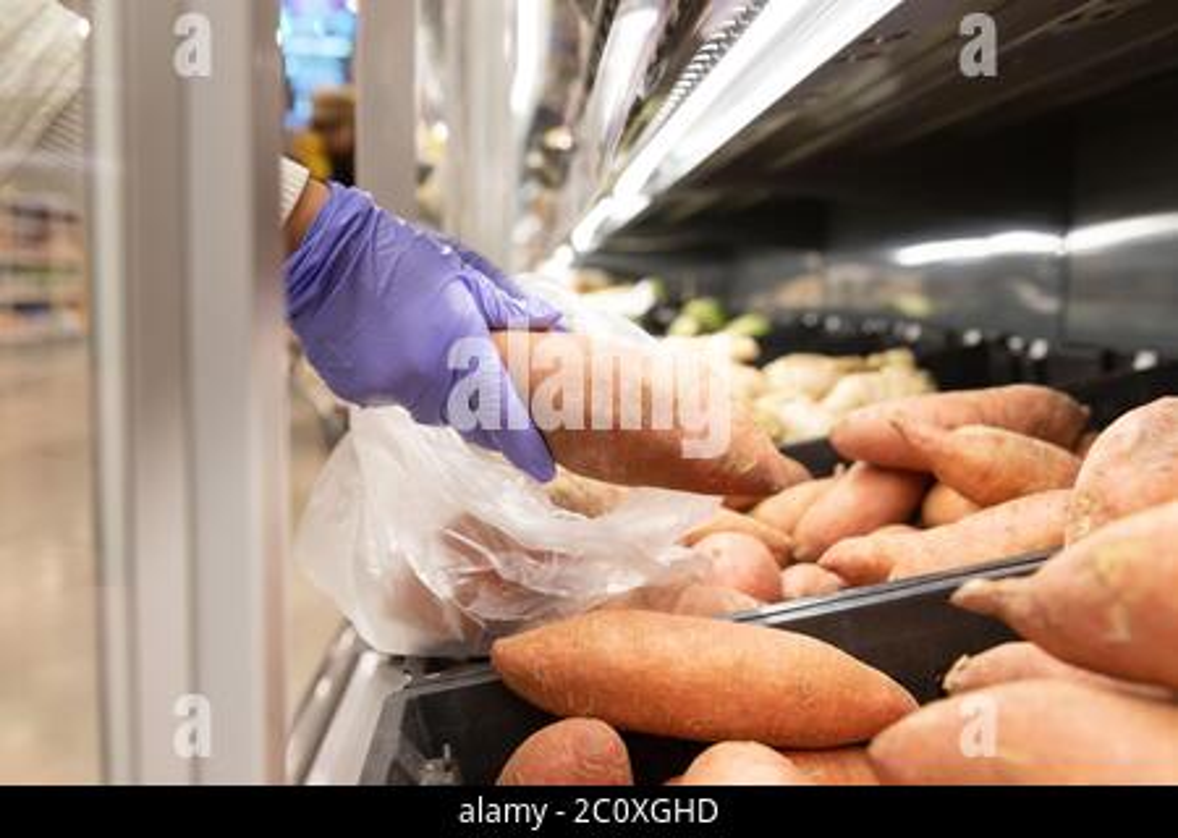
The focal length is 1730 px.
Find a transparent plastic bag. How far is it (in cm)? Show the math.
Pixel: (475, 532)
Opposite edges: (297, 548), (715, 506)
Span in the image = √((715 - 297)² + (548 - 506)²) = 420 px
Physical span ≈ 23.0 cm
Depth = focal length × physical span / span in the image = 1730 × 23.0 / 420 = 94.7 cm
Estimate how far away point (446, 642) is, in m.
0.955
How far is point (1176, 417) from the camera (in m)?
0.795
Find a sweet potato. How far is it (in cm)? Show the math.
Pixel: (697, 679)
Opposite edges: (493, 653), (912, 705)
Span in the image = √((912 - 493)² + (705 - 653)²) = 422 px
Physical span ≈ 18.8 cm
Depth = focal length × physical span / span in the image = 1730 × 18.8 / 422 = 77.1 cm
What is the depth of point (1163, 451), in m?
0.768
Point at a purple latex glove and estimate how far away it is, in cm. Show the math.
Pixel: (412, 323)
Opposite edges: (307, 234), (553, 464)
Span in the image = √((553 - 307)² + (464 - 234)²) = 337 px
Physical span ≈ 16.8 cm
Depth = focal length × physical span / span in the image = 1730 × 16.8 / 337 = 86.2 cm
